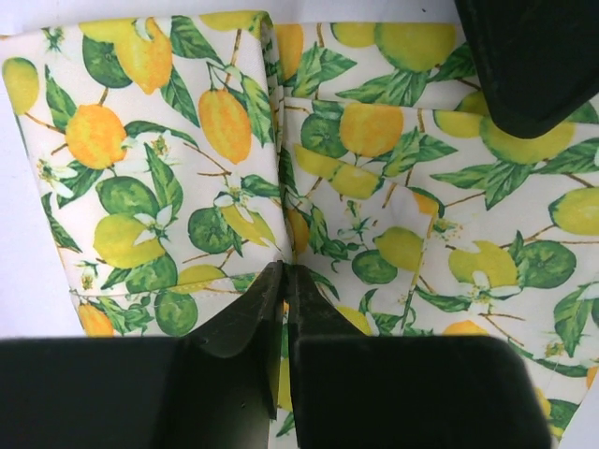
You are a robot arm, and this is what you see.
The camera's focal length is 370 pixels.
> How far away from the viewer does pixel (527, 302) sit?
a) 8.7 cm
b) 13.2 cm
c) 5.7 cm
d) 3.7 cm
b)
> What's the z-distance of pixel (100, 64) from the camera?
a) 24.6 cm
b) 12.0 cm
b)
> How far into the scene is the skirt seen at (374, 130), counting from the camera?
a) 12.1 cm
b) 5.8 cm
a)
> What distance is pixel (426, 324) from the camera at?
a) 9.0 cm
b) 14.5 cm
b)
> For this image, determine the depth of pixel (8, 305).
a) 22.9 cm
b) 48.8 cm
a)
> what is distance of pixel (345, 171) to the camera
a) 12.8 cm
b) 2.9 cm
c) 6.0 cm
a)
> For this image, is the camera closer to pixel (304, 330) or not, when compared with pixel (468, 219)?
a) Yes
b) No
a)
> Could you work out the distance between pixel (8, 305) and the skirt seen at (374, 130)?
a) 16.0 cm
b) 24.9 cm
b)
